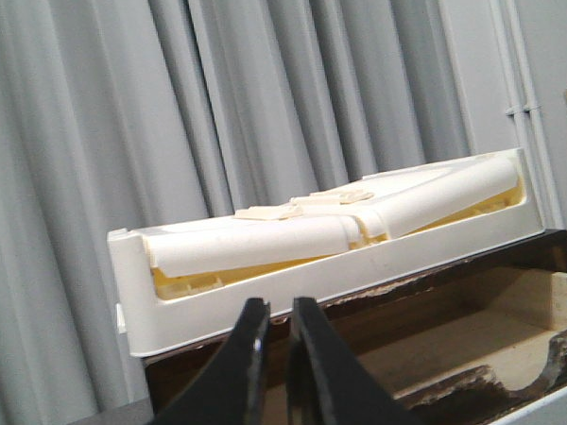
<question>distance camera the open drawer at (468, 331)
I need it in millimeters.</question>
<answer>416 millimeters.</answer>
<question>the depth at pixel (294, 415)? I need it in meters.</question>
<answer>0.098 meters.</answer>
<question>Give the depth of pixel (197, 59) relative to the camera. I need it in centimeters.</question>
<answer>83.3 centimeters.</answer>
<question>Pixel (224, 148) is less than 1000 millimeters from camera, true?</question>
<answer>Yes.</answer>
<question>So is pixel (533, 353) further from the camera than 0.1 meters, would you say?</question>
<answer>Yes.</answer>
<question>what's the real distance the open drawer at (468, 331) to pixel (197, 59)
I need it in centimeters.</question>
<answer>64.6 centimeters.</answer>
